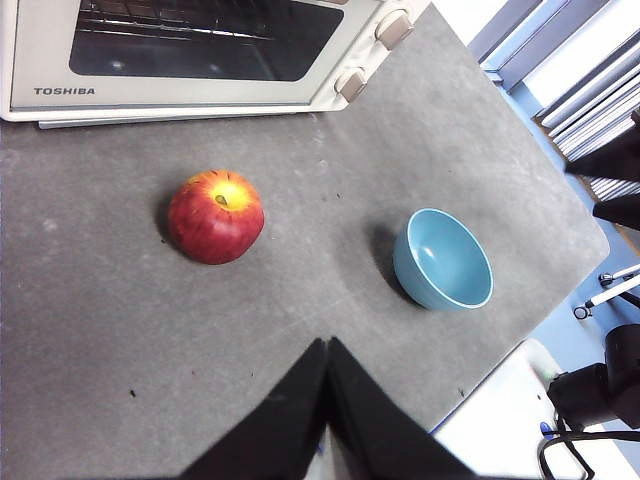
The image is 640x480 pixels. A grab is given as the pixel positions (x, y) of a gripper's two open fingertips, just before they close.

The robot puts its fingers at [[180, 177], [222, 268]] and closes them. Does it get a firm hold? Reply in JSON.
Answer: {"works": true}

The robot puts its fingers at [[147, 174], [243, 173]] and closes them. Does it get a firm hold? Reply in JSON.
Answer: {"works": false, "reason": "slips"}

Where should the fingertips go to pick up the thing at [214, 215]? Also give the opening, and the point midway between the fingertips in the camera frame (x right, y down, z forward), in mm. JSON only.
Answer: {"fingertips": [[166, 187], [261, 250]], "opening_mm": 90, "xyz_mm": [-92, -17, 371]}

